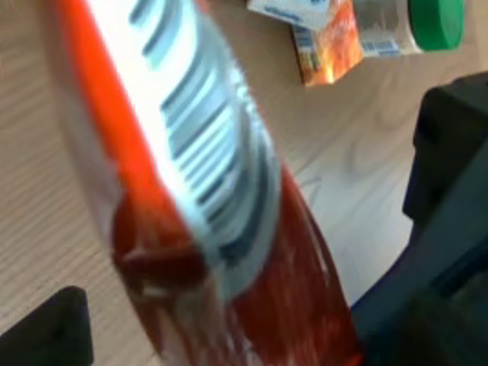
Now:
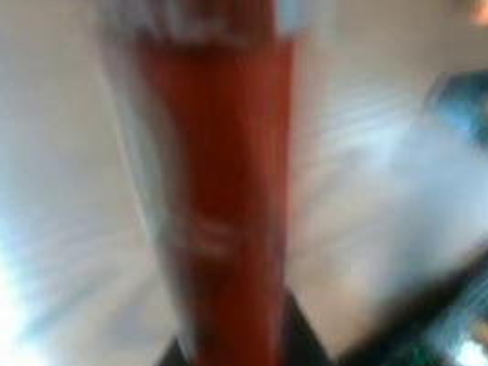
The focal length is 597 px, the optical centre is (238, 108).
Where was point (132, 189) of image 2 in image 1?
out of view
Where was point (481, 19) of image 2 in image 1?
[315, 82]
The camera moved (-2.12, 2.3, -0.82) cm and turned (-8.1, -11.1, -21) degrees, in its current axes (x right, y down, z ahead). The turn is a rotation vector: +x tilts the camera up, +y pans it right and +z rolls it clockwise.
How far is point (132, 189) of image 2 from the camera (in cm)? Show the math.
Same point in image 1: out of view, so can't triangulate
Estimated depth ~ 27.7 cm
